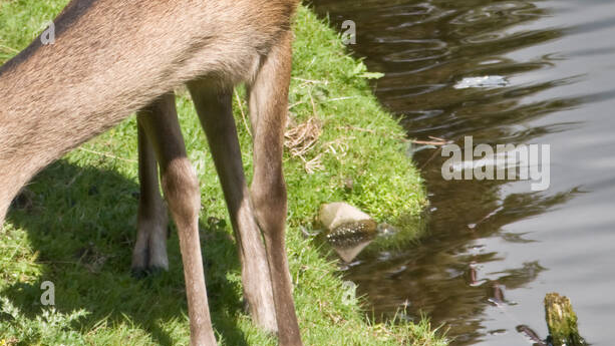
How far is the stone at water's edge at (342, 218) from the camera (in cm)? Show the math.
Endpoints: (316, 224), (374, 219)
True size ≈ 27.0 cm
Apparent size = √((374 - 316)² + (224 - 219)²) = 58 px
Focal length ≈ 1690 px
Depth = focal length · true size / apparent size = 1690 · 27.0 / 58 = 786.7 cm
